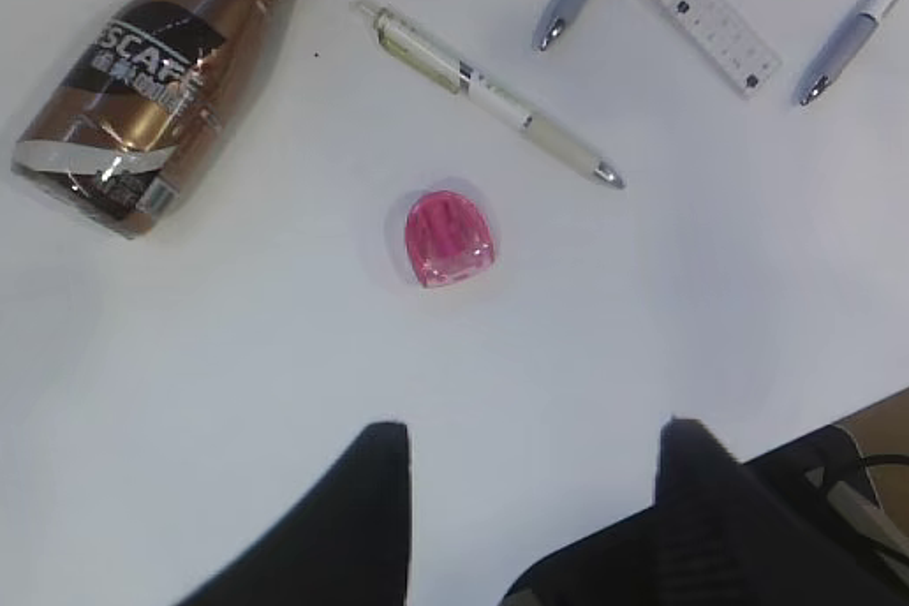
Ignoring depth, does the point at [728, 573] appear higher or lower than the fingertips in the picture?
The point at [728, 573] is lower in the picture.
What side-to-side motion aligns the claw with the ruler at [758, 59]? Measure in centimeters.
11.3 cm right.
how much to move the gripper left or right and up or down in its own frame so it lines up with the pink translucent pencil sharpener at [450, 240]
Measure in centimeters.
You'd move 3.5 cm left and 5.9 cm down.
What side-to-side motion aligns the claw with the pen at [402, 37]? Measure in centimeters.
5.8 cm left.
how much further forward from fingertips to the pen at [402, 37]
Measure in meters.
About 0.305 m.
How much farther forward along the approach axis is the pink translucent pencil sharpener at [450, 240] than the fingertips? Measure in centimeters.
Still 25.9 cm.
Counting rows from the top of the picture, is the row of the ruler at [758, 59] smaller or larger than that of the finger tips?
The row number is smaller for the ruler at [758, 59].
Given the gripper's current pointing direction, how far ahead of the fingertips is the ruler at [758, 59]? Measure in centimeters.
Around 33.5 cm forward.
